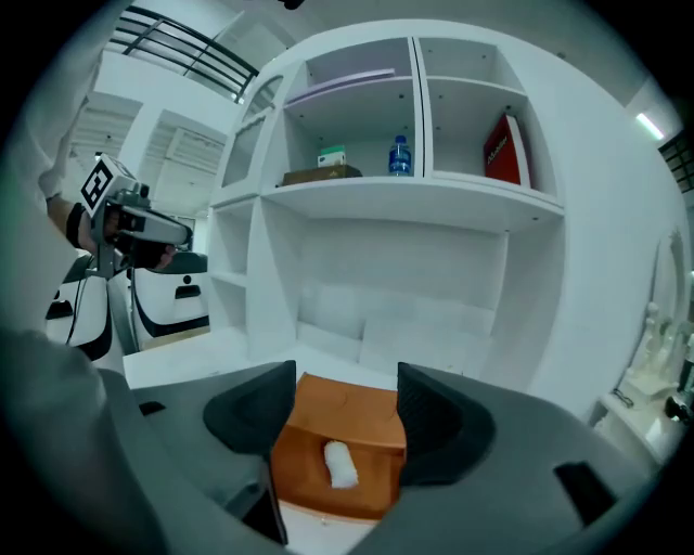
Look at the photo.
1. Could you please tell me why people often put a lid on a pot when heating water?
A lid keeps heat and steam in, so the water usually boils faster and uses less energy.
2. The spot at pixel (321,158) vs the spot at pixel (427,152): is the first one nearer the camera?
no
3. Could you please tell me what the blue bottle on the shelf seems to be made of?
It looks like plastic.
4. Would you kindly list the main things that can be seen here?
There is a white shelving unit, a blue bottle, a red item with a white edge, a few small boxes, an orange-brown container, a small white item, a gripper and a handheld device with a marker.
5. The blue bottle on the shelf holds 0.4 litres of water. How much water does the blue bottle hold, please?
0.4 litres
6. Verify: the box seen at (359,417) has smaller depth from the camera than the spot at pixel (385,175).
yes
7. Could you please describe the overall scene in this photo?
A gripper with dark pads is positioned in front of a large white shelving unit in a bright indoor room. A few items sit on the shelves, and something orange-brown with a small white item in it is between the jaws. On the left, a person's arm is next to another handheld device with a black-and-white square marker.
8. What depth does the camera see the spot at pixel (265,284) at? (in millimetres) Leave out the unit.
466
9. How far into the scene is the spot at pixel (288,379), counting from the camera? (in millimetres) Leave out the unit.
82
